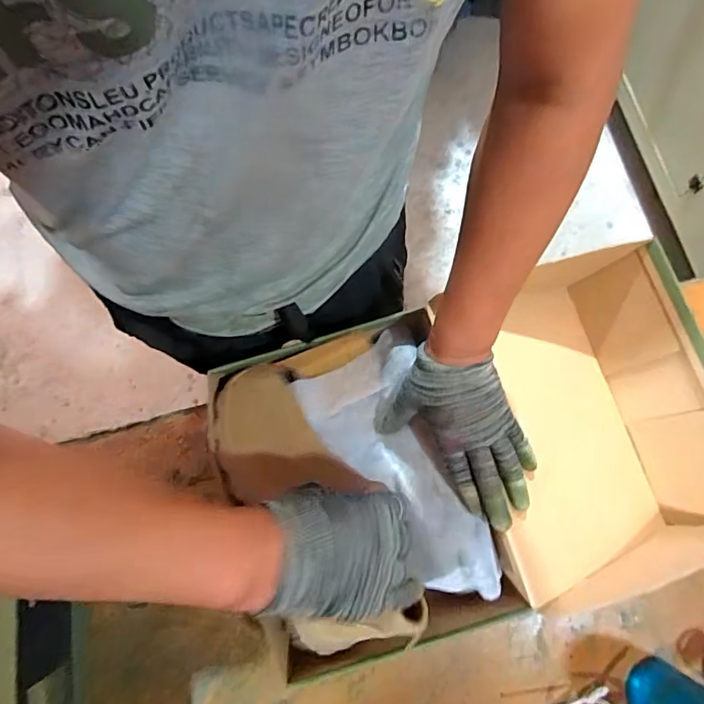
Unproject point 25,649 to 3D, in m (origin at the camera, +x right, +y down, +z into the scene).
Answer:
(-0.320, 0.291, 0.486)

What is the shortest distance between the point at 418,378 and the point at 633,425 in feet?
1.041

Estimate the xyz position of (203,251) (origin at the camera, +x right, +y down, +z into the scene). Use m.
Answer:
(-0.101, -0.068, 0.339)

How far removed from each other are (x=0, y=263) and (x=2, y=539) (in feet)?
4.809

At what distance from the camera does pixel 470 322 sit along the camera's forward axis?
442 millimetres

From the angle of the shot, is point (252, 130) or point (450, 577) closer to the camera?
point (252, 130)

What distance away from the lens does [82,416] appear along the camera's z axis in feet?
4.766

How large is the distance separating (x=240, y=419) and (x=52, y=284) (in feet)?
4.149

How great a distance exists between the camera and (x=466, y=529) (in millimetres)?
500

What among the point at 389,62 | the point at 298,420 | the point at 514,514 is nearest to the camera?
the point at 389,62

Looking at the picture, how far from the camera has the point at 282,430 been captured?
538 millimetres

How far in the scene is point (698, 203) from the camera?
50.07 inches

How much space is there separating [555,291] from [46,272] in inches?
56.76

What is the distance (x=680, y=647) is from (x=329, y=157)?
0.670 meters

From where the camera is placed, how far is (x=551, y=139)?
0.349 metres

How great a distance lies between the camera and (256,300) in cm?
39.4

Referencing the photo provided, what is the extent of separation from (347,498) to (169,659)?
0.410 meters

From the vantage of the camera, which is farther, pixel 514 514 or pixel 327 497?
pixel 514 514

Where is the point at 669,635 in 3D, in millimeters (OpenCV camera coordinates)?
(374, 333, 583)

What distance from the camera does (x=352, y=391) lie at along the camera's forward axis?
59.2cm

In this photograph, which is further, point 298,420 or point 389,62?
point 298,420

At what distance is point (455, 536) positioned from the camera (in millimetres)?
501

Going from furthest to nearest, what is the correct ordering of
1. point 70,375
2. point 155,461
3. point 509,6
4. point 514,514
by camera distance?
1. point 70,375
2. point 155,461
3. point 514,514
4. point 509,6
